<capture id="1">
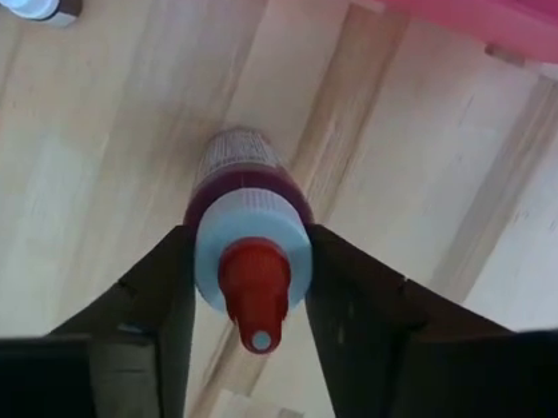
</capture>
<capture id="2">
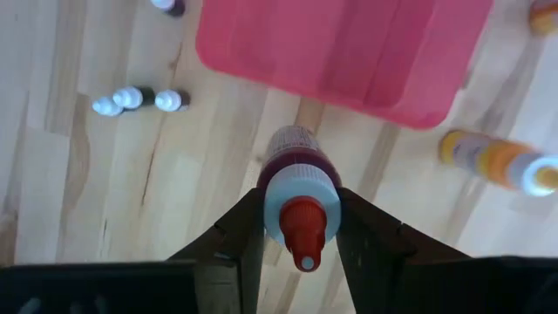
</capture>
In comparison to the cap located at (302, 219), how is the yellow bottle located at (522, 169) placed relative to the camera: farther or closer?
farther

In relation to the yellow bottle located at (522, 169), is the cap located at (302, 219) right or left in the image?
left

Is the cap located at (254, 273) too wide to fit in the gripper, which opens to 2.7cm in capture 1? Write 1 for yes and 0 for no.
0

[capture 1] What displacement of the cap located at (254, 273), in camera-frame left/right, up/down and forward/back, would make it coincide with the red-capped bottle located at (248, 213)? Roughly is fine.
left 0cm / up 1cm / forward 1cm

